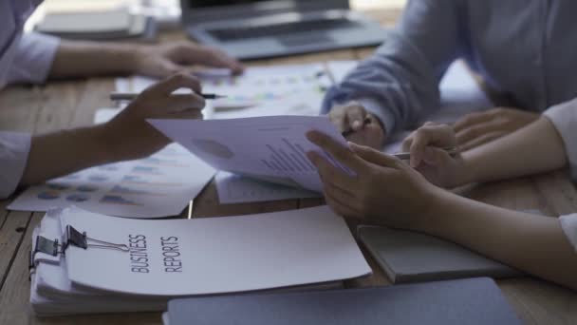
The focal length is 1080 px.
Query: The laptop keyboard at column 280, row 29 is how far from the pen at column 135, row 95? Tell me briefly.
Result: Somewhere around 0.52 m.
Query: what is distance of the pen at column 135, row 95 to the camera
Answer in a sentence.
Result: The camera is 1.30 m from the pen at column 135, row 95.
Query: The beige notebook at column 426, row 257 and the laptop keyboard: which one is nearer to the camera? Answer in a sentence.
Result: It's the beige notebook.
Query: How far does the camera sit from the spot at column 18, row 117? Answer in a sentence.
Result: I'd say 1.42 m.
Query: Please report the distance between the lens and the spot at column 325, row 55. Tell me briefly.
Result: Looks like 1.67 m.
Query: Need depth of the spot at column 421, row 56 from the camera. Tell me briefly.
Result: Close to 1.42 m.
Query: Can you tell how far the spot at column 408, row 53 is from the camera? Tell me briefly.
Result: About 1.41 m from the camera.
